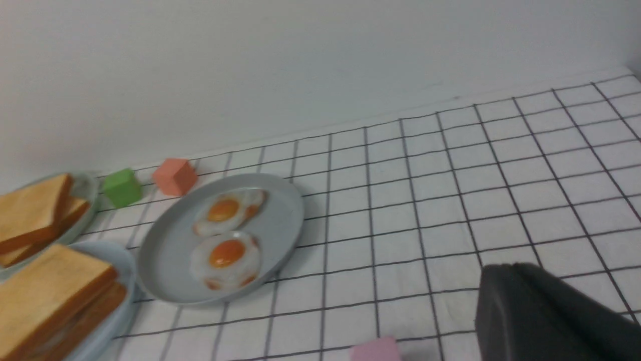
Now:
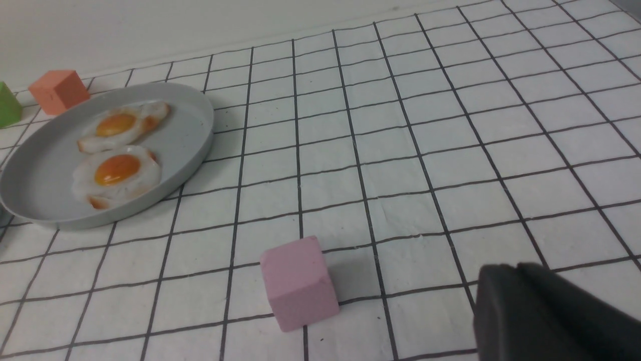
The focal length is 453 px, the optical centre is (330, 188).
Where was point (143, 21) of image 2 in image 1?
[239, 113]
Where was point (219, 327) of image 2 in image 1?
out of view
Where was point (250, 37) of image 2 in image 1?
[327, 123]
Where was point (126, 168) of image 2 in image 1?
[235, 252]
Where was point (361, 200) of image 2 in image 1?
[427, 294]
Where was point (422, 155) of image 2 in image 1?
[480, 252]
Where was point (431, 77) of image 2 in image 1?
[488, 173]
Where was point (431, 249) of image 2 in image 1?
hidden
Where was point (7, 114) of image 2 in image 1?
[130, 193]
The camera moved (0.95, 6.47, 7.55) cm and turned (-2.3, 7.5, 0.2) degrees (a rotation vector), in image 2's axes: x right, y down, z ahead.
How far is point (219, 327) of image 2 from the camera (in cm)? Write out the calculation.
In image 1: out of view, so can't triangulate
Depth by eye ≈ 26.7 cm
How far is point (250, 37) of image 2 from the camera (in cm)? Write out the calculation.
In image 1: (327, 123)
Lens distortion: small
Without the rotation = (327, 123) rotated by (2.3, -7.5, -0.2) degrees = (267, 104)
Parallax in y = 104 − 37 = 67 px
Pixels from centre = 104 − 188 = -84 px
Depth = (focal length × move down − pixels from centre × move ahead) ÷ parallax = (453 × 6.47 − (-84) × 7.55) ÷ 67 = (2930.91 − (-634.2)) ÷ 67 = 3565.11 ÷ 67 = 53.2 cm
